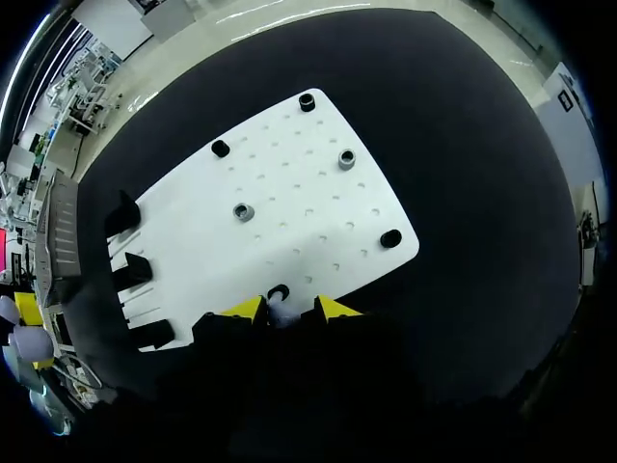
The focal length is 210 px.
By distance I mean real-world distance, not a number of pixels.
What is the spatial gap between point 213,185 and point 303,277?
10.1cm

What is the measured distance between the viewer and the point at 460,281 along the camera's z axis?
0.116m

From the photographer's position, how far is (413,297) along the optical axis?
0.399 feet

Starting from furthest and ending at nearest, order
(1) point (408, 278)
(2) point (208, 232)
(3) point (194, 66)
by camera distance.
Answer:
1. (3) point (194, 66)
2. (2) point (208, 232)
3. (1) point (408, 278)

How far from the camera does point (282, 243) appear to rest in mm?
138

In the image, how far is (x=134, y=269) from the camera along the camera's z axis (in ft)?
0.419

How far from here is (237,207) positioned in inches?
5.49

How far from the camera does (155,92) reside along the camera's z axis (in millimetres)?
216

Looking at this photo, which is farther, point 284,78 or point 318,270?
point 284,78

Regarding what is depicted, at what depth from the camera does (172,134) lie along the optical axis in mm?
184

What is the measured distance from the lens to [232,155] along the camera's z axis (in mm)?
156

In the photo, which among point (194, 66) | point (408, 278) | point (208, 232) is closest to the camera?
point (408, 278)

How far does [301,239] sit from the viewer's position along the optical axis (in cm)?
13.7

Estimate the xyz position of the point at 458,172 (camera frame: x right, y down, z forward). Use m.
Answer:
(0.135, -0.044, 0.127)

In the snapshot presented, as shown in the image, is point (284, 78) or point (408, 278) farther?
point (284, 78)

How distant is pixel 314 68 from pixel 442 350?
28.5 centimetres

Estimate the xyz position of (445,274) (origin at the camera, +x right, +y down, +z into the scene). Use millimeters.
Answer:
(111, 37, 119)

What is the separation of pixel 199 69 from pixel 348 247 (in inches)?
11.80

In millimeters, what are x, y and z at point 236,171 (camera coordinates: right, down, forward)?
(-48, -43, 153)

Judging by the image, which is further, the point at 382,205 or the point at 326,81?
the point at 326,81

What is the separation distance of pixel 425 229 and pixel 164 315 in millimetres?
232

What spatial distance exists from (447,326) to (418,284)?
4.9 centimetres
